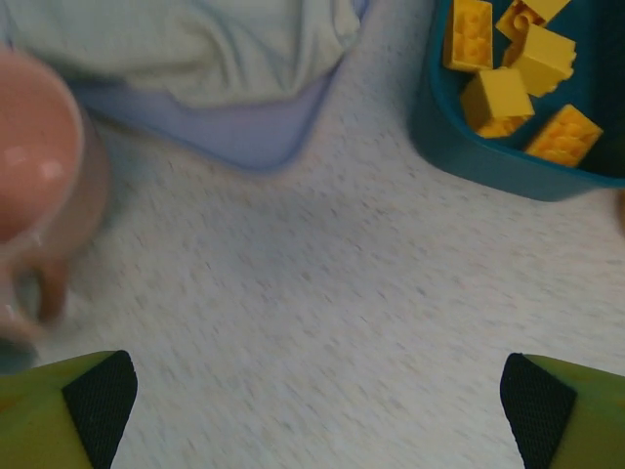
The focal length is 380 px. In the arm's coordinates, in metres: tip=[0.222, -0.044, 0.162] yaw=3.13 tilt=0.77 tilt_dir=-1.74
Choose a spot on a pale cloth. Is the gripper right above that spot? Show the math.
Pale cloth: at (196, 44)
Where the gripper would land: (283, 355)
Offset right in the image ≈ -0.063 m
Offset up in the image ≈ 0.194 m
Image right, in the arm's axes = (cos(yaw), sin(yaw)) = (cos(3.13), sin(3.13)) = (-1.000, 0.012)
Image up, in the arm's axes = (-sin(yaw), cos(yaw)) = (-0.012, -1.000)
Move = offset right × image right + offset up × image up = -0.063 × (-1.000, 0.012) + 0.194 × (-0.012, -1.000) = (0.061, -0.195) m
Target = tip + move = (0.222, -0.044) + (0.061, -0.195) = (0.283, -0.239) m
Distance to move = √(0.061² + (-0.195)²) = 0.204 m
Lined up (within 0.02 m)? 0.204 ≥ 0.02, so no
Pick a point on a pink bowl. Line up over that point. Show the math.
Pink bowl: at (34, 166)
Where the gripper would land: (283, 355)
Offset right in the image ≈ -0.164 m
Offset up in the image ≈ 0.116 m
Image right, in the arm's axes = (cos(yaw), sin(yaw)) = (cos(3.13), sin(3.13)) = (-1.000, 0.012)
Image up, in the arm's axes = (-sin(yaw), cos(yaw)) = (-0.012, -1.000)
Move = offset right × image right + offset up × image up = -0.164 × (-1.000, 0.012) + 0.116 × (-0.012, -1.000) = (0.163, -0.118) m
Target = tip + move = (0.222, -0.044) + (0.163, -0.118) = (0.385, -0.162) m
Distance to move = √(0.163² + (-0.118)²) = 0.201 m
Lined up to begin with (within 0.02 m)? 0.201 ≥ 0.02, so no
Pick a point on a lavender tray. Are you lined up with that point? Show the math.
Lavender tray: at (245, 137)
Where the gripper would land: (283, 355)
Offset right in the image ≈ -0.031 m
Offset up in the image ≈ 0.149 m
Image right, in the arm's axes = (cos(yaw), sin(yaw)) = (cos(3.13), sin(3.13)) = (-1.000, 0.012)
Image up, in the arm's axes = (-sin(yaw), cos(yaw)) = (-0.012, -1.000)
Move = offset right × image right + offset up × image up = -0.031 × (-1.000, 0.012) + 0.149 × (-0.012, -1.000) = (0.029, -0.149) m
Target = tip + move = (0.222, -0.044) + (0.029, -0.149) = (0.251, -0.193) m
Distance to move = √(0.029² + (-0.149)²) = 0.152 m
Lined up (within 0.02 m)? 0.152 ≥ 0.02, so no
